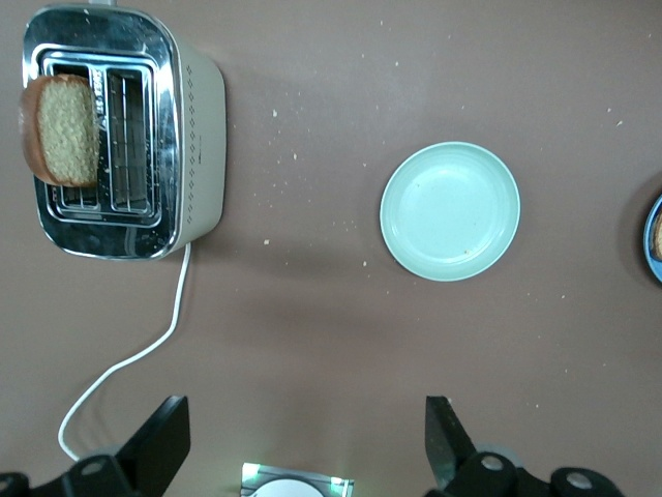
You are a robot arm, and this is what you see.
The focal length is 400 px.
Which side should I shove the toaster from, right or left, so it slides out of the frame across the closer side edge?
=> Right
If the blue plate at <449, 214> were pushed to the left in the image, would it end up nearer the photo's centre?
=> Yes
